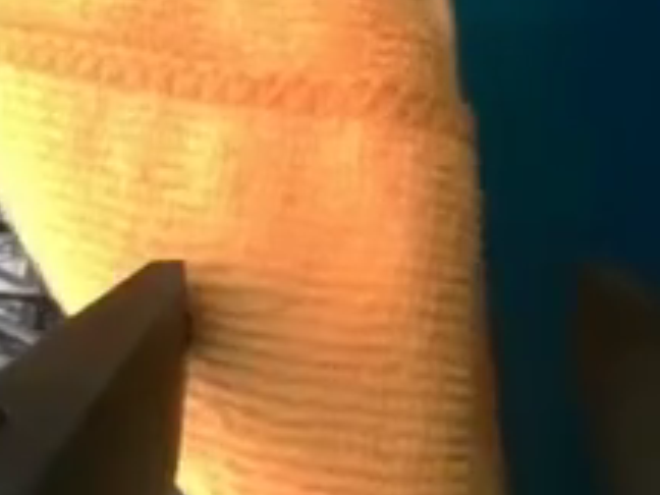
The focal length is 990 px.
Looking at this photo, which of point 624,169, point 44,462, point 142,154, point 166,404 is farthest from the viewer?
point 624,169

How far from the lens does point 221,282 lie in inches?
4.43

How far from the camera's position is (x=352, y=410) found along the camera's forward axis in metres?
0.110

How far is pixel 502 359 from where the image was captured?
0.473 ft

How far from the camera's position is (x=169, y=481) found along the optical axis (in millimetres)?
98

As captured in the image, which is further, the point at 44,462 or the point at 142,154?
the point at 142,154

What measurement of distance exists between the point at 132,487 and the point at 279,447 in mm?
31

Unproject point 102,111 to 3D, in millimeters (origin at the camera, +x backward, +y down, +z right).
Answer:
(-117, -16, -28)

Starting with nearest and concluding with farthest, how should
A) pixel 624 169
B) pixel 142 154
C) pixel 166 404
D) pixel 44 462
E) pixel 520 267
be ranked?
pixel 44 462 < pixel 166 404 < pixel 142 154 < pixel 520 267 < pixel 624 169

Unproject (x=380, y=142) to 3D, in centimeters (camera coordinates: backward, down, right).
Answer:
(-10.8, -1.2, 0.5)

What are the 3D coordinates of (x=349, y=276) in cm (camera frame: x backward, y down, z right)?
(-10.9, 0.3, 0.2)

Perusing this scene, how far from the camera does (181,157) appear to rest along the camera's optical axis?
114 mm

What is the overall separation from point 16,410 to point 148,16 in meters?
0.061

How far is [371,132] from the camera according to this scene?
109mm

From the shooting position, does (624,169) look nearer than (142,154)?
No

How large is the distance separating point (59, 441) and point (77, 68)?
0.064 metres

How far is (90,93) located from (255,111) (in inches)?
0.86

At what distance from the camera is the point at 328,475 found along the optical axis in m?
0.112

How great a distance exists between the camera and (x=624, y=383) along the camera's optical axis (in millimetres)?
93

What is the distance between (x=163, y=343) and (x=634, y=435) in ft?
0.143

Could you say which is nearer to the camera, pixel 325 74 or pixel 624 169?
pixel 325 74

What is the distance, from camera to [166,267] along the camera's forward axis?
0.102 metres
